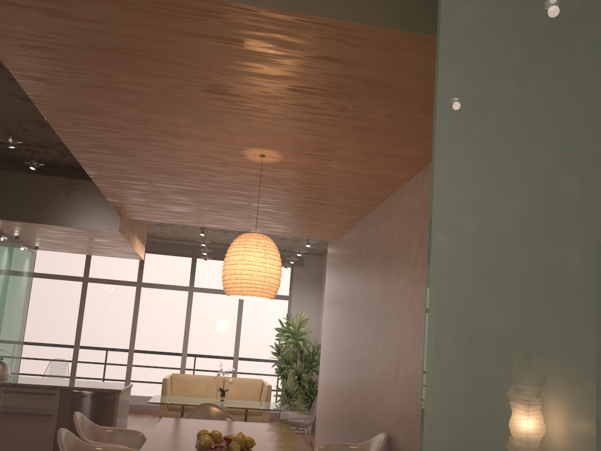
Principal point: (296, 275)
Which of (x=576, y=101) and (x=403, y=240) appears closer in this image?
(x=576, y=101)

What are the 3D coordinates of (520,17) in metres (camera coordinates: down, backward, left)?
(-0.51, -1.03, -0.45)

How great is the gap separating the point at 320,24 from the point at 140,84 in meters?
1.14

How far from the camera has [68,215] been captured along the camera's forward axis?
19.6ft

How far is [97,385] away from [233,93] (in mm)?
3767

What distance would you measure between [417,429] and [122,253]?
5555mm

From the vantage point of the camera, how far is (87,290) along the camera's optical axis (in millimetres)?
10129

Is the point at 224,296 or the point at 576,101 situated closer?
the point at 576,101

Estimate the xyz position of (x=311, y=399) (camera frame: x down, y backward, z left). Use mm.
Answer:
(2164, -9062, -254)

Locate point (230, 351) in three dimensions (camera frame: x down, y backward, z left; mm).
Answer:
(1519, -10414, 1335)

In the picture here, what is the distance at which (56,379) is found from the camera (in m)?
5.69

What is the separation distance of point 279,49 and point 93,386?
4112 millimetres

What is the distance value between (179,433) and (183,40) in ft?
8.02

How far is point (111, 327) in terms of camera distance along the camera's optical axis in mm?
10120

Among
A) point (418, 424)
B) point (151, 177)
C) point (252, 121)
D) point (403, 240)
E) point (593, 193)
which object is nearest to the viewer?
point (593, 193)

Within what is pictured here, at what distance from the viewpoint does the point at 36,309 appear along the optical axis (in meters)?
9.94

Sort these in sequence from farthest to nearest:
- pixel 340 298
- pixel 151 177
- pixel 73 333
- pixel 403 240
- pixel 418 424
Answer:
pixel 73 333 → pixel 340 298 → pixel 151 177 → pixel 403 240 → pixel 418 424

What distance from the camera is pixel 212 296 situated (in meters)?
10.5

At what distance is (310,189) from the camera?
4429 millimetres

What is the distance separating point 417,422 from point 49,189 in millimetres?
4878

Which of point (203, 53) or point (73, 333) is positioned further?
point (73, 333)

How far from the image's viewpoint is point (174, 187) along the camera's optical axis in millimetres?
4669

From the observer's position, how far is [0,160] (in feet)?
20.4
